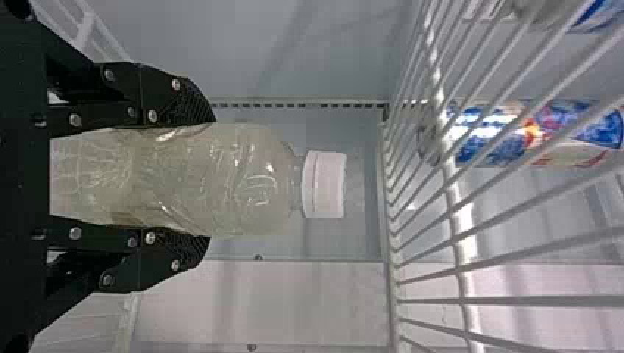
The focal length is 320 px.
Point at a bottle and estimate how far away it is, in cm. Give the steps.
Position in the image: (209, 180)
Opposite edges: (197, 125), (197, 234)
Apparent size = 234 − 125 = 109 px
Real size ≈ 5.0 cm
Distance from the camera = focal length × real size ÷ apparent size = 320 × 5.0 ÷ 109 = 14.7 cm
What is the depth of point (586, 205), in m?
0.395
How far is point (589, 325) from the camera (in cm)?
32.4
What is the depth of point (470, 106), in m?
0.233
